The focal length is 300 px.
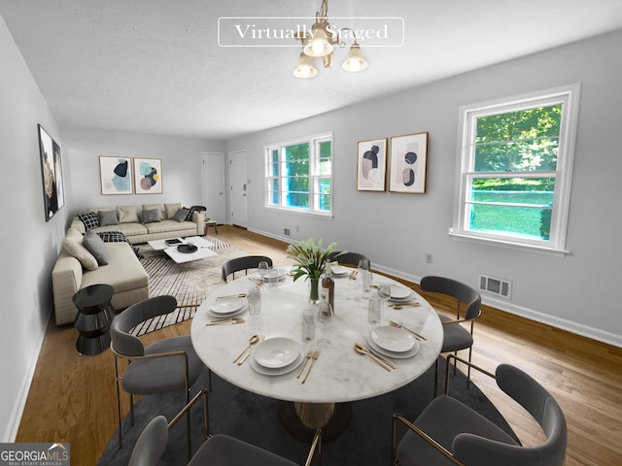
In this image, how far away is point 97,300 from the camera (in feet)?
8.20

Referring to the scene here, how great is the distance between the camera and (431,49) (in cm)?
280

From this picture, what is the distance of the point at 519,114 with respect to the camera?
3.10 metres

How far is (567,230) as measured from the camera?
9.30 feet

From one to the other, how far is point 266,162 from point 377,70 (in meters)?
4.23

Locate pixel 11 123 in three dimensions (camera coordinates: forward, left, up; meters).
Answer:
(2.24, 2.22, 0.81)

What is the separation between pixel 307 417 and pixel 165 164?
7.64 meters

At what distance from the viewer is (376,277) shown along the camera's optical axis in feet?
7.25

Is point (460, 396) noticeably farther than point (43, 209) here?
No

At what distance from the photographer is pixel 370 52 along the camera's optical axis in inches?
113

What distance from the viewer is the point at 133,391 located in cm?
147

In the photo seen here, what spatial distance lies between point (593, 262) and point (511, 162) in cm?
118

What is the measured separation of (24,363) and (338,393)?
93.5 inches

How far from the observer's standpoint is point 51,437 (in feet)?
5.55

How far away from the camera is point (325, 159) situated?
5605 mm

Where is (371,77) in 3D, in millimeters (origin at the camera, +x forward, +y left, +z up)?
(3514, -704, 1808)

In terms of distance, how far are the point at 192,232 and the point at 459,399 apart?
631 centimetres

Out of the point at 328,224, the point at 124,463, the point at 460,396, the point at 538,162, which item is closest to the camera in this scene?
the point at 124,463

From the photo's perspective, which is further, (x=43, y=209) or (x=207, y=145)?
(x=207, y=145)

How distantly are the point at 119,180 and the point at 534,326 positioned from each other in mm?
8218

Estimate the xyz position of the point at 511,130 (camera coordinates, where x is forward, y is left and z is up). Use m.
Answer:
(3.16, -2.09, 1.07)

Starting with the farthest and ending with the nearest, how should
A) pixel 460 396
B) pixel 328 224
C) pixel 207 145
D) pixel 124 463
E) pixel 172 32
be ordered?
1. pixel 207 145
2. pixel 328 224
3. pixel 172 32
4. pixel 460 396
5. pixel 124 463
